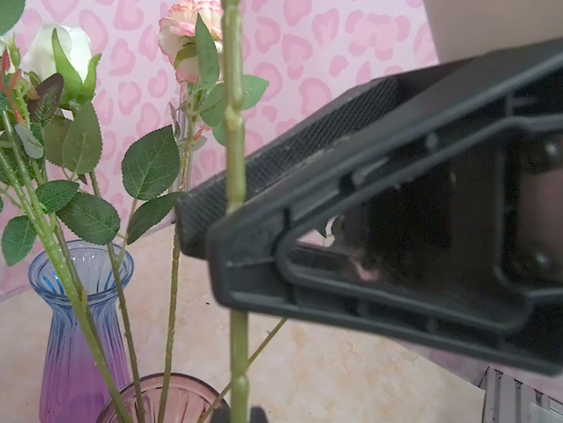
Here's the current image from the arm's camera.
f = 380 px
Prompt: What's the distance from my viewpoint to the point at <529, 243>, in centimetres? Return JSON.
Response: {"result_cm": 9.4}

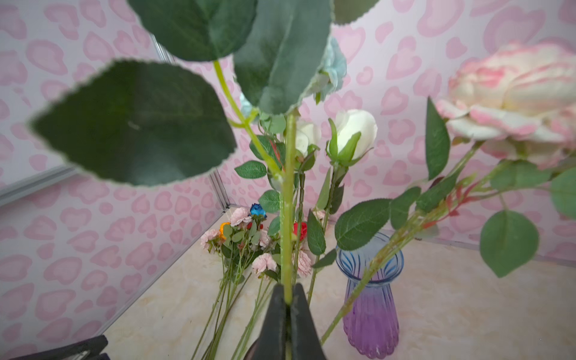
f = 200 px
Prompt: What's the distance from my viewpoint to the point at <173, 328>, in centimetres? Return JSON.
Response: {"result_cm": 51.9}

